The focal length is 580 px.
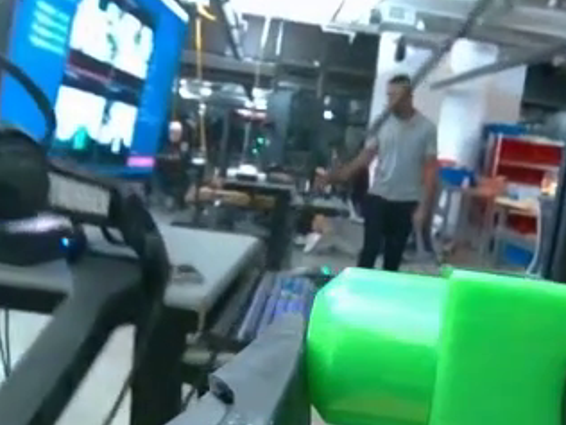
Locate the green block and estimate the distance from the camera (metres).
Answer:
(441, 391), 0.083 metres

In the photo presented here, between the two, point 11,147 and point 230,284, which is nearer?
point 11,147

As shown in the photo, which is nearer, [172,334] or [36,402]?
[36,402]

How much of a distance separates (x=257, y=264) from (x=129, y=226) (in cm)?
80.0

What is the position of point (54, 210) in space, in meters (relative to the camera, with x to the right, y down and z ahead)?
(-0.158, -0.001, 0.418)

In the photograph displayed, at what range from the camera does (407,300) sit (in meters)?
0.09

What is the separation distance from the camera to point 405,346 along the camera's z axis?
87mm

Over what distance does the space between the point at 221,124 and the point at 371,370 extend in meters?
4.47

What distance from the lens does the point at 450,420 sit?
0.08 metres

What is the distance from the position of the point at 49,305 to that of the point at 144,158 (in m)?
0.56

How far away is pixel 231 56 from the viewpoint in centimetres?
477.2

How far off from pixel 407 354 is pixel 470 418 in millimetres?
13

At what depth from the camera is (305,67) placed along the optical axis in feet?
15.97

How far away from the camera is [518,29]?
15.637 ft

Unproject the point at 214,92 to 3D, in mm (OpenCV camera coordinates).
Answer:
(-521, -923, 4624)

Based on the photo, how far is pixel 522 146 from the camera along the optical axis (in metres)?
4.82

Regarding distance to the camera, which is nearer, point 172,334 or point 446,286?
point 446,286

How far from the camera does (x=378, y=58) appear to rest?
4.86m
